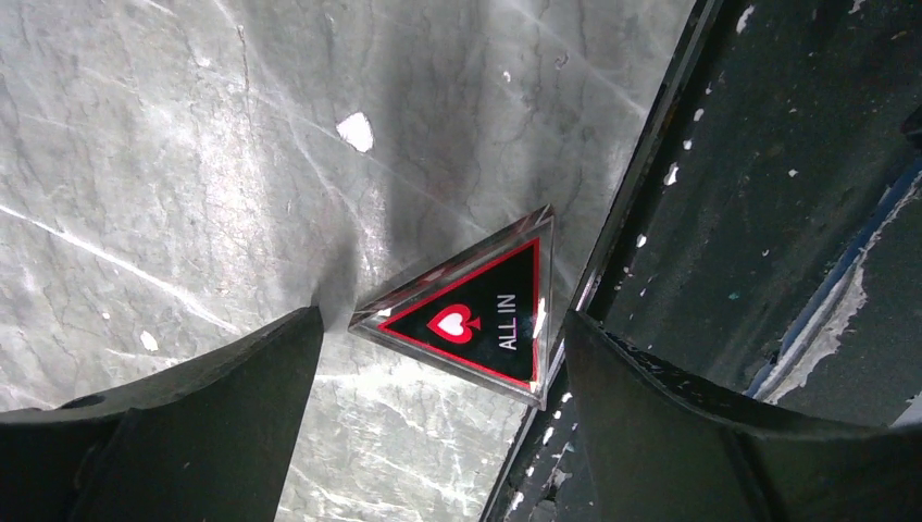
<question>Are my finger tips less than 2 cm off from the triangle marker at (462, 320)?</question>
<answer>yes</answer>
